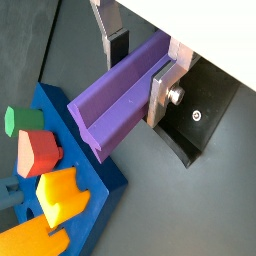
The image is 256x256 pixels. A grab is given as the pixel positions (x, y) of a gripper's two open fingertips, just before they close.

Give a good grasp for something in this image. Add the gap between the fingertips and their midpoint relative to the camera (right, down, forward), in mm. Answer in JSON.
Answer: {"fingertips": [[59, 158], [74, 229]], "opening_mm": 80, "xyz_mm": [-85, 69, 226]}

